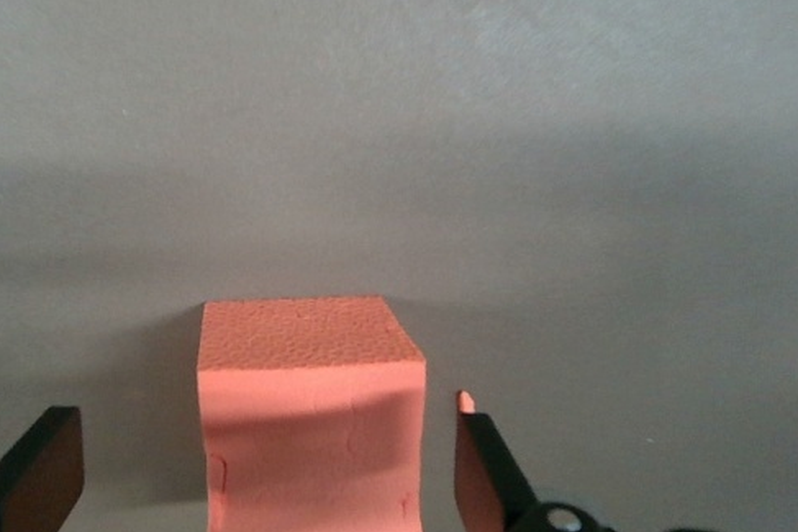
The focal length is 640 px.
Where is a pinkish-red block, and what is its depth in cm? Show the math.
Pixel: (310, 382)
Edge pixels: (205, 446), (420, 436)
Apparent size = √((420 − 205)² + (446 − 436)²) = 215 px
Real size ≈ 5.5 cm
Depth = focal length × real size ÷ apparent size = 640 × 5.5 ÷ 215 = 16.4 cm
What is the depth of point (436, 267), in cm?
21.9
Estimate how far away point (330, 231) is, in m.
0.213
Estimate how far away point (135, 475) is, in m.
0.218
